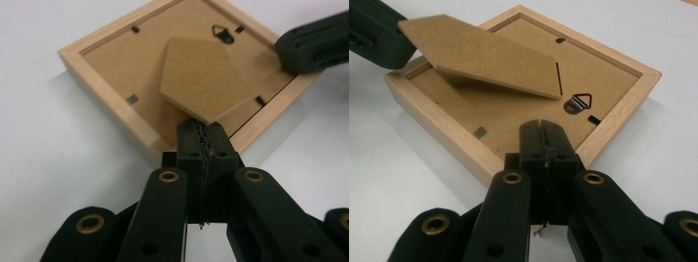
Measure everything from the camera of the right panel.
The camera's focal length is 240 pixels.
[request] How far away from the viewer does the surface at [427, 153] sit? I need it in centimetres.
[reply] approx. 14.1cm
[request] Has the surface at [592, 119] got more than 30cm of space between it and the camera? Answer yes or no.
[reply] no
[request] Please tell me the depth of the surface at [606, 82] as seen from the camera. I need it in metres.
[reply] approx. 0.146m
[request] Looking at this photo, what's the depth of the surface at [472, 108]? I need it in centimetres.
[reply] approx. 12.8cm
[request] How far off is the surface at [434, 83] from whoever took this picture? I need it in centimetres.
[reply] approx. 13.7cm
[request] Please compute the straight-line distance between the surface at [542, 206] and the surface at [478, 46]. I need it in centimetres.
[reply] approx. 8.9cm
